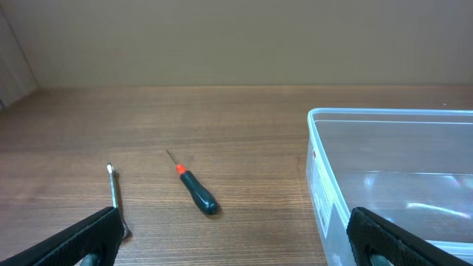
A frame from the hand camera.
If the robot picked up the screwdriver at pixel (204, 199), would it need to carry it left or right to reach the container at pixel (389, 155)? right
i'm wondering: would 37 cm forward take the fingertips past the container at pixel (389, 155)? Yes
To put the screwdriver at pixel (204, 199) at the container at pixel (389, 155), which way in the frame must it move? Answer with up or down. up
